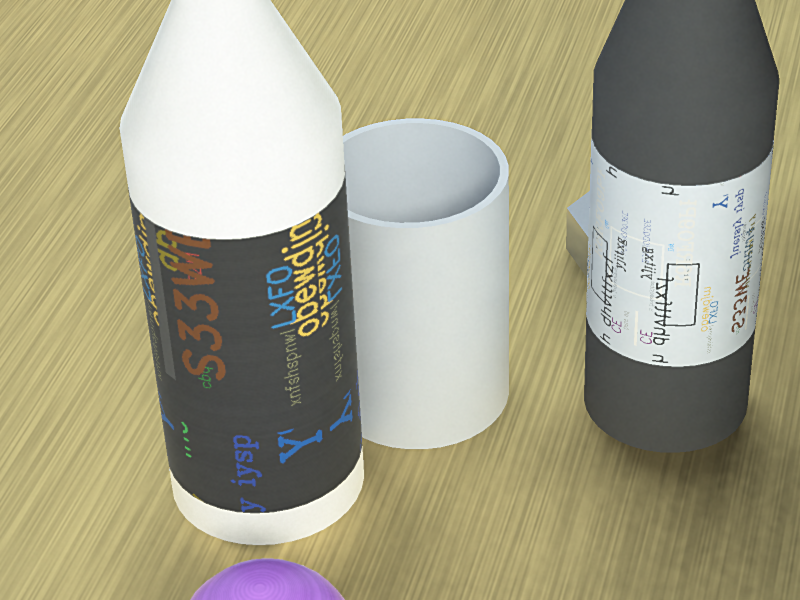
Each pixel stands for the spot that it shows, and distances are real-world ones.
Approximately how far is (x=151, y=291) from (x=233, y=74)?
0.086 meters

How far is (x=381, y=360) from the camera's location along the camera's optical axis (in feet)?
2.215

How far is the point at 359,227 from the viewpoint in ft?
2.111

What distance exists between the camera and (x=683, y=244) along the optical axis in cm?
63.5

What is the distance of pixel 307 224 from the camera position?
59.1 centimetres

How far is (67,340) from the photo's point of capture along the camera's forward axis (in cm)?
75.4

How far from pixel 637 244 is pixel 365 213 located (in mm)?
112

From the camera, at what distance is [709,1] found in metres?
0.595

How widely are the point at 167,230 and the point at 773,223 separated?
1.011 ft

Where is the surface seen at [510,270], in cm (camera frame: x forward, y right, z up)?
(78.0, 4.4, 1.2)

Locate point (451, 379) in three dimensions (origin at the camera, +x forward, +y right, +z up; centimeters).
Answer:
(68.0, 1.8, -2.8)

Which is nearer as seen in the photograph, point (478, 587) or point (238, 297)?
point (238, 297)

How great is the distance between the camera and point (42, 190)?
837mm

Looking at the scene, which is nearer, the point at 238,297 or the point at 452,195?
the point at 238,297

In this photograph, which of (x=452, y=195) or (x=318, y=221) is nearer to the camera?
(x=318, y=221)

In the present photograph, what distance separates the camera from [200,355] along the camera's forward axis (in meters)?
0.614

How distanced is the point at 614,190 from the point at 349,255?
0.295ft

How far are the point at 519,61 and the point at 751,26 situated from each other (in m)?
0.308

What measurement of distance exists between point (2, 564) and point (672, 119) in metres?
0.270

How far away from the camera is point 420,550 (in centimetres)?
65.7

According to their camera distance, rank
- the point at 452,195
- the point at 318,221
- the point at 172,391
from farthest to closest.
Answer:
the point at 452,195, the point at 172,391, the point at 318,221

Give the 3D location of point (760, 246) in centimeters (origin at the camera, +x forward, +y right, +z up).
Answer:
(65.6, 12.2, 1.8)

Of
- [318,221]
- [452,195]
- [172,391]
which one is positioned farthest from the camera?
[452,195]
